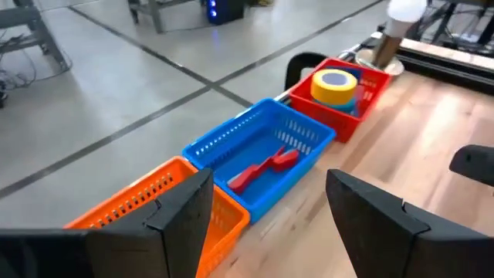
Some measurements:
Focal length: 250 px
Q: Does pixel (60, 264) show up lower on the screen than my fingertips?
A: Yes
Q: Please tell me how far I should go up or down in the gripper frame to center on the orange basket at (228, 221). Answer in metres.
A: Down by 0.10 metres
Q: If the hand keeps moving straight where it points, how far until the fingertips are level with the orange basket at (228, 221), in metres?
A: 0.11 metres
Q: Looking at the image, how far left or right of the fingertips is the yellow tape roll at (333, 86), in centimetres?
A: Right by 11 centimetres
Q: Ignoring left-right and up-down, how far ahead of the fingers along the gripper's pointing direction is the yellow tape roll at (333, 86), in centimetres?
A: 26 centimetres
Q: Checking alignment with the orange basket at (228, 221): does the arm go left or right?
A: Left
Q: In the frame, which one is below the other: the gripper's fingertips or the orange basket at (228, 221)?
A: The orange basket at (228, 221)
